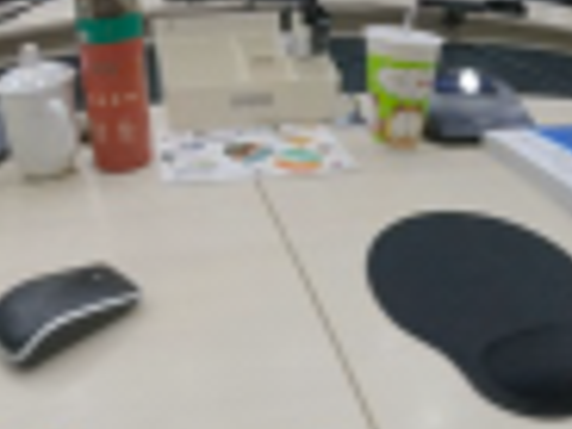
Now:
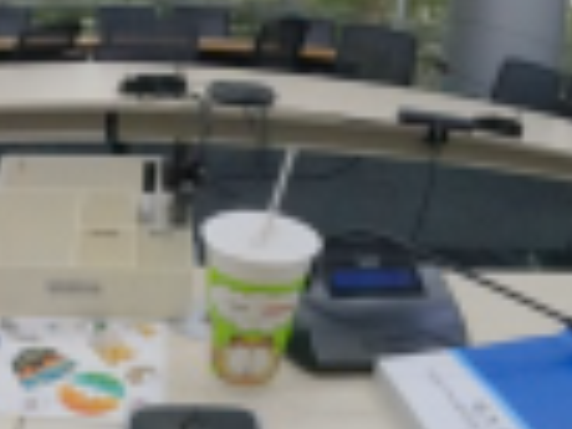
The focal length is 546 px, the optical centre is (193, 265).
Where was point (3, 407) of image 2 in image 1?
[237, 176]
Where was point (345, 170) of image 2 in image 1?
hidden
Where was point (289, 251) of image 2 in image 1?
[427, 39]
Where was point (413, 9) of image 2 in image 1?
out of view
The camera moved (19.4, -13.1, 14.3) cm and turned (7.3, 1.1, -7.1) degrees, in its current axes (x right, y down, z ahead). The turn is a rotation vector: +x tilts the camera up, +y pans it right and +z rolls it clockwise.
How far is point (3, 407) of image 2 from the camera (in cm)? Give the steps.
Same point in image 1: (237, 176)
Lens distortion: too large to triangulate
Depth ≈ 41.5 cm
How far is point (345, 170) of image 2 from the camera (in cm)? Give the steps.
Same point in image 1: hidden, so can't triangulate
Depth ≈ 186.7 cm
